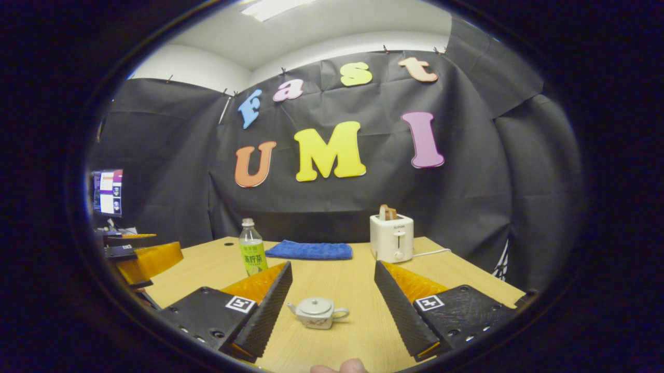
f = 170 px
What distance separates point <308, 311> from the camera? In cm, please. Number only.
19.1
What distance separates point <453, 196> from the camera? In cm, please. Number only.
60.2
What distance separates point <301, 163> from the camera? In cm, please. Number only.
83.6
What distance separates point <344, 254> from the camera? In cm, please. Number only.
58.0
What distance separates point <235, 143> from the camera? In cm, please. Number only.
99.5
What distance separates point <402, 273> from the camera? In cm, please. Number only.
10.8
